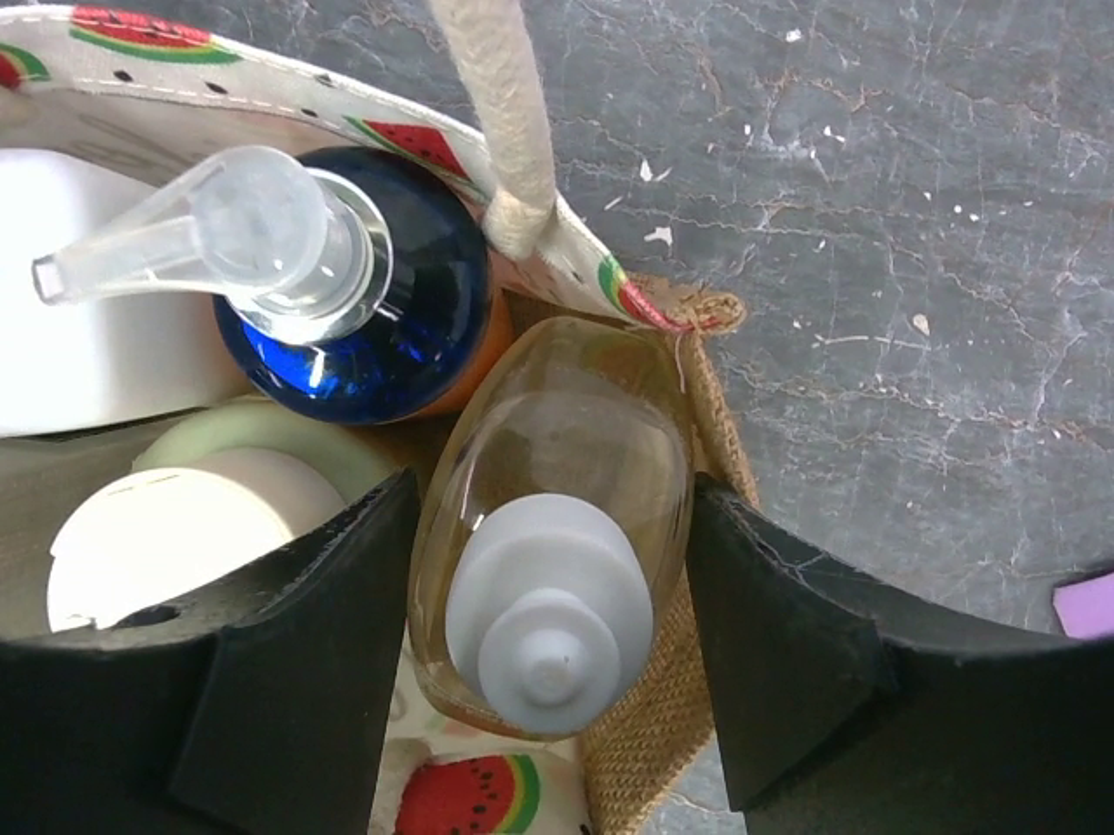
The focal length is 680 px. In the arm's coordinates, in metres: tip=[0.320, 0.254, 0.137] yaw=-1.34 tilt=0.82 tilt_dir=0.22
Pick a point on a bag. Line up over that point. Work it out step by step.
Bag: at (126, 91)
Where the gripper would land: (548, 496)
Offset right in the picture ≈ -0.084 m
Offset up in the picture ≈ 0.083 m
Picture right, in the arm's axes = (cos(yaw), sin(yaw)) = (cos(-1.34), sin(-1.34)) = (0.229, -0.973)
Picture up, in the arm's axes = (-sin(yaw), cos(yaw)) = (0.973, 0.229)
Move = offset right * picture right + offset up * picture up = -0.084 * (0.229, -0.973) + 0.083 * (0.973, 0.229) = (0.062, 0.101) m
Target = tip + move = (0.320, 0.254) + (0.062, 0.101) = (0.382, 0.355) m
Length of the move = sqrt(0.062^2 + 0.101^2) = 0.119 m
Lined up to begin with (within 0.02 m)? 0.119 >= 0.02, so no
